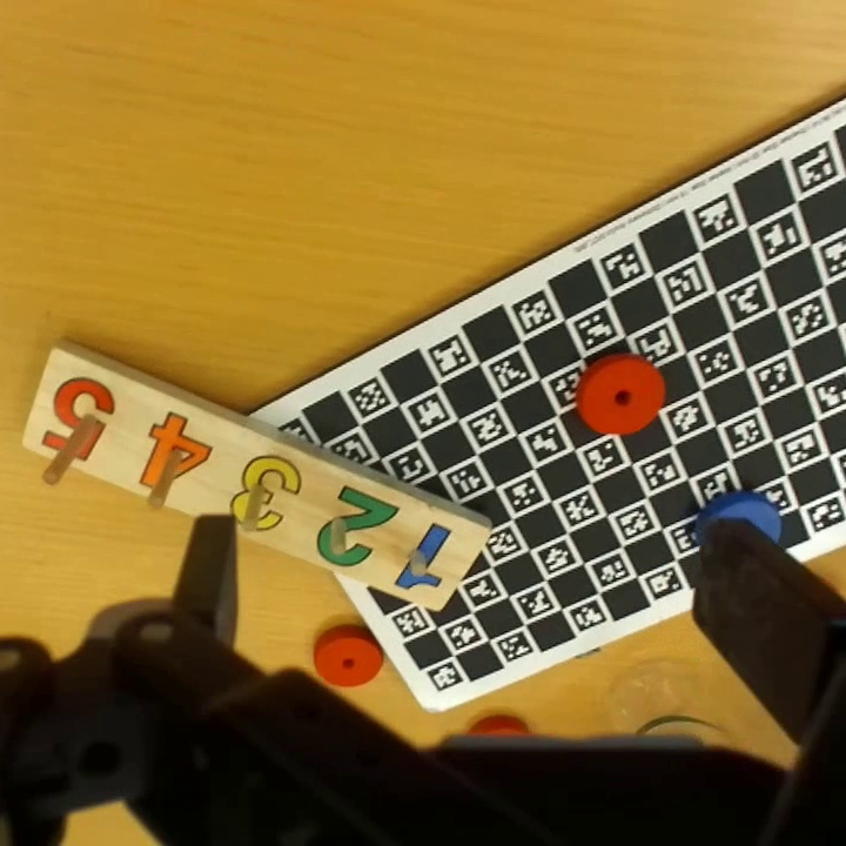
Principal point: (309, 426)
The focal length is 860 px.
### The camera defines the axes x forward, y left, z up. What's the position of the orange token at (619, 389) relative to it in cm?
(37.3, -13.5, 1.7)

